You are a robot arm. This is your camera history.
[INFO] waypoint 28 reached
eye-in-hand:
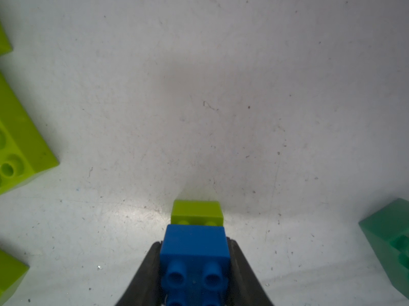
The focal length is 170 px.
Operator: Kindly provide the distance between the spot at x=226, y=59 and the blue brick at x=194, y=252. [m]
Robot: 0.100
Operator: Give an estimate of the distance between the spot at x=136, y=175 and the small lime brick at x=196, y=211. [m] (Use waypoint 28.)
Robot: 0.046
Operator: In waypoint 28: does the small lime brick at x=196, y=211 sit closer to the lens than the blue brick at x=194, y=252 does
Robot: no
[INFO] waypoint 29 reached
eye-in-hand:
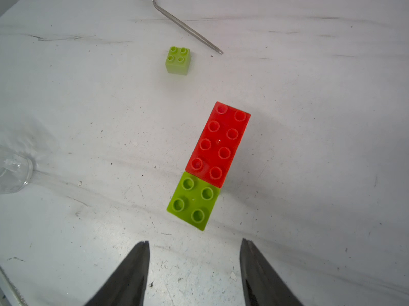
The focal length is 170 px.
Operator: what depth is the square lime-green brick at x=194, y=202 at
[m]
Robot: 0.127
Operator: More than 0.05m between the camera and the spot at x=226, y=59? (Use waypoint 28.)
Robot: yes
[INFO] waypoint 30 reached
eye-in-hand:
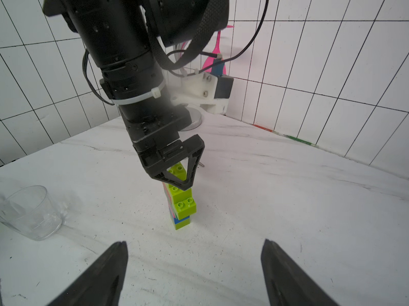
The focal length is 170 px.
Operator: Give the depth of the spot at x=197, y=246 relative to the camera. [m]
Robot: 0.311
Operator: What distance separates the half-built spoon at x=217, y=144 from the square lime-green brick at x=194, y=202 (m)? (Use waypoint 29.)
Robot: 0.046
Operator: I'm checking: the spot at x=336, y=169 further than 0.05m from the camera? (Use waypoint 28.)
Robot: yes
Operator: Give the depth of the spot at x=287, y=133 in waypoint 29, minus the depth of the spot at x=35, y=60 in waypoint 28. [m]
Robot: 0.143
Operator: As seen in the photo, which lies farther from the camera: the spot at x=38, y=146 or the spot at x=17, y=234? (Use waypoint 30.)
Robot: spot at x=38, y=146
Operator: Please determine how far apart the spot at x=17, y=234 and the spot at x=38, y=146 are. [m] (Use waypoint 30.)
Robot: 0.369
